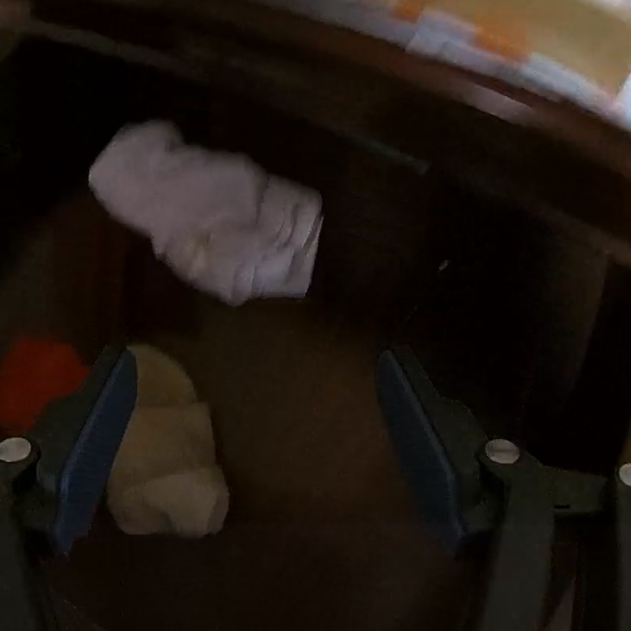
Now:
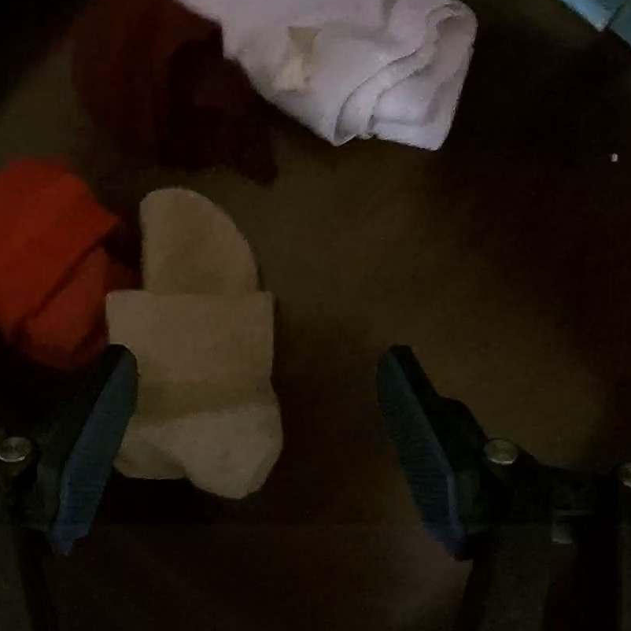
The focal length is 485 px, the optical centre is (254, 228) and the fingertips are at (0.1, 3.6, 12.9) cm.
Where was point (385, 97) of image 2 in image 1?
[262, 266]
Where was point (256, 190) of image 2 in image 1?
[188, 342]
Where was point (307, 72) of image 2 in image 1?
[208, 260]
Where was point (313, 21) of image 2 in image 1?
[210, 221]
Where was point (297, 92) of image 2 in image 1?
[204, 275]
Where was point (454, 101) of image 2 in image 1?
[308, 259]
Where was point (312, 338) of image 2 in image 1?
[241, 429]
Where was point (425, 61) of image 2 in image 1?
[286, 237]
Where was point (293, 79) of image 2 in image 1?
[200, 266]
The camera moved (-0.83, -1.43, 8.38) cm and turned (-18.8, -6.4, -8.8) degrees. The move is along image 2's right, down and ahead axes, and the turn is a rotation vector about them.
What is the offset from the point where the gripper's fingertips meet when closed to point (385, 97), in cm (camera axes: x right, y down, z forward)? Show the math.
Match in image 1: (262, 266)
Lens distortion: too large to triangulate
Estimated depth ≈ 14.3 cm
Right of the camera ≈ 4.1 cm
Down from the camera ≈ -4.1 cm
Offset = (right, down, depth) - fingertips = (4.1, -4.1, 14.3) - (0.1, 3.6, 12.9) = (4.0, -7.7, 1.4) cm
Is that point where the fingertips would close? no
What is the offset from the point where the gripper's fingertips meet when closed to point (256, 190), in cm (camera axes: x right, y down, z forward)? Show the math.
Match in image 1: (188, 342)
Lens distortion: too large to triangulate
Estimated depth ≈ 16.4 cm
Right of the camera = (x - centre x) · depth / focal length = (256 - 254) · 16.4 / 485 = 0.1 cm
Down from the camera = (y - centre y) · depth / focal length = (190 - 228) · 16.4 / 485 = -1.3 cm
Offset = (right, down, depth) - fingertips = (0.1, -1.3, 16.4) - (0.1, 3.6, 12.9) = (0.0, -4.9, 3.5) cm
Is that point where the fingertips would close? no
